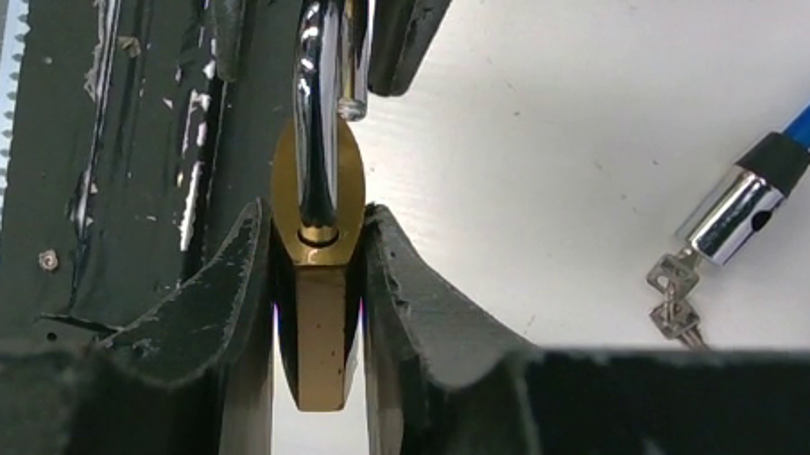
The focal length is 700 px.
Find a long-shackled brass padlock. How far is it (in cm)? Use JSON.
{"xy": [318, 171], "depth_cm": 10.6}
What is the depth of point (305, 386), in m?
0.13
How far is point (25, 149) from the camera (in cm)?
38.5
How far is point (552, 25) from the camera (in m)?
0.33
